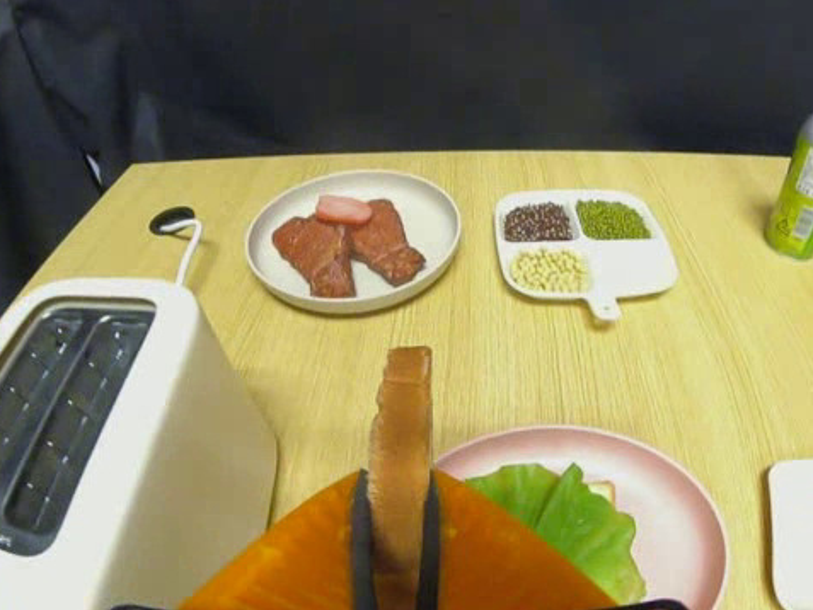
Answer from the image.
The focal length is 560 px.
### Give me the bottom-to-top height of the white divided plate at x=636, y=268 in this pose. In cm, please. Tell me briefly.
Its top is 1.7 cm up.

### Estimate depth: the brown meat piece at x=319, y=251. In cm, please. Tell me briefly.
Around 48.4 cm.

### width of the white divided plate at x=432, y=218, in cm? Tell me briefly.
Something like 19.8 cm.

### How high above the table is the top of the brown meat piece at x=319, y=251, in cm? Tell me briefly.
Its top is 3.2 cm up.

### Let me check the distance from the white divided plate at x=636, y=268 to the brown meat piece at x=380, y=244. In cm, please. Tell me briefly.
Straight line: 22.9 cm.

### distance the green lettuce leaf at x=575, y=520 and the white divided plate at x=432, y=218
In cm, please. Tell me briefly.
Approximately 35.1 cm.

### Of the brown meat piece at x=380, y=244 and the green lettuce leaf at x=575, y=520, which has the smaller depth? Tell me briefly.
The green lettuce leaf sits closer.

